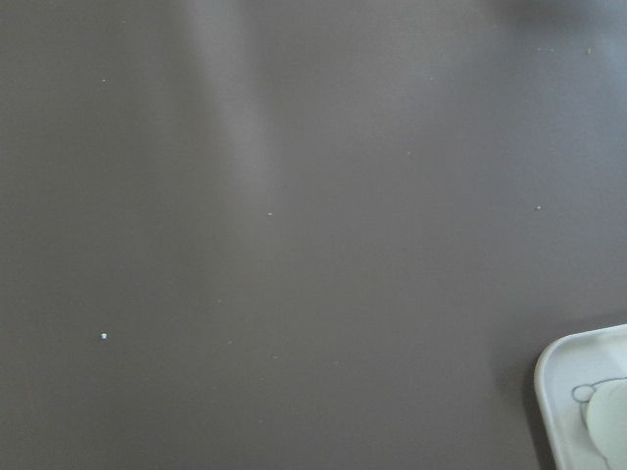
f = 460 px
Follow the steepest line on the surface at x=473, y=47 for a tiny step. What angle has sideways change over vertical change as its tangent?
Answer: 90°
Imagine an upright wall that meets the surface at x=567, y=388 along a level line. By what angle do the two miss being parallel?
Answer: 89°
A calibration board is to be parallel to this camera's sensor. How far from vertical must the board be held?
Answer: 75°
